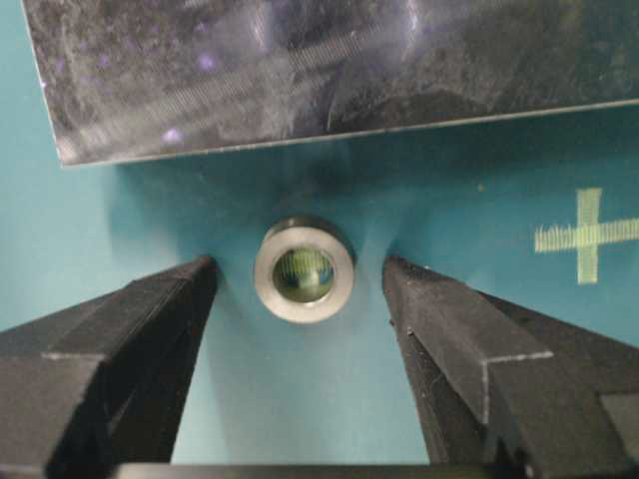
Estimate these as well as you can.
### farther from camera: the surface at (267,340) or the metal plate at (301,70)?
Farther: the surface at (267,340)

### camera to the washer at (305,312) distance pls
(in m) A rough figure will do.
0.16 m.

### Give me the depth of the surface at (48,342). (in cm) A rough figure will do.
I'd say 10 cm.

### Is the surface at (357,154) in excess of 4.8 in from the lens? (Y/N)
Y

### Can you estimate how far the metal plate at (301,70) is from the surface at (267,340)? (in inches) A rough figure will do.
Around 3 in, point to point.

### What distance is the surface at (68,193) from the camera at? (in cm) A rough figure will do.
It's 16 cm away.

